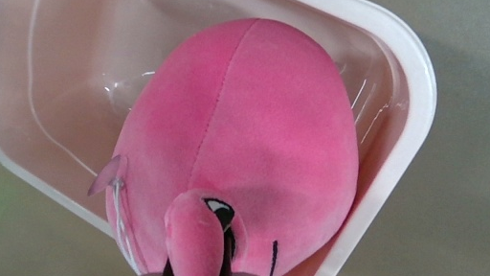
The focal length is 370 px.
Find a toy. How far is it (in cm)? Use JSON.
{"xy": [237, 139], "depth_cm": 16.6}
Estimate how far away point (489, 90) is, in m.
0.30
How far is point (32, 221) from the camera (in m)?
0.56
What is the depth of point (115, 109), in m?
0.43
